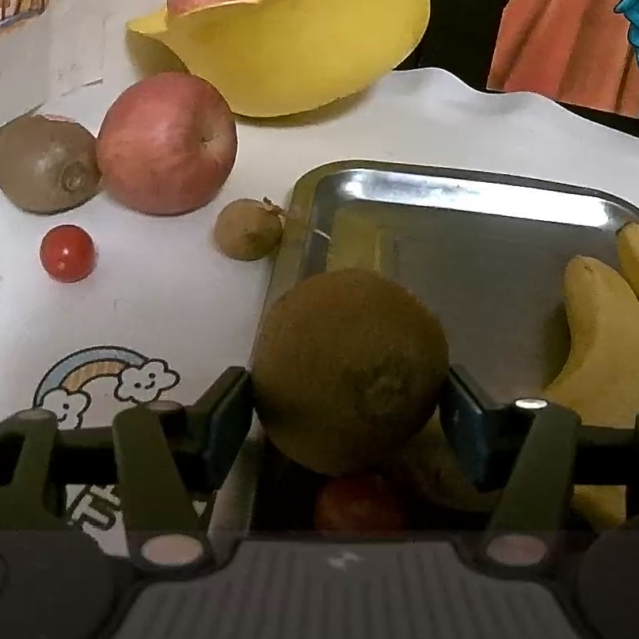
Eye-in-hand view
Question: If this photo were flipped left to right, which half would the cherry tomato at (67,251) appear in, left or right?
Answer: right

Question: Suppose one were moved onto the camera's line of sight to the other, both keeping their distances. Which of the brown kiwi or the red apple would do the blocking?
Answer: the brown kiwi

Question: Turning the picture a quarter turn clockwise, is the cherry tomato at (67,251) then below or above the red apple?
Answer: above

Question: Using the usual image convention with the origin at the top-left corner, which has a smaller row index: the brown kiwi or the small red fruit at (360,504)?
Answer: the brown kiwi

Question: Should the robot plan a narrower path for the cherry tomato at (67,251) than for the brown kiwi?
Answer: yes

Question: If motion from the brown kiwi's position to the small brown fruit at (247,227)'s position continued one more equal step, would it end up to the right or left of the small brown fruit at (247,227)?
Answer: left

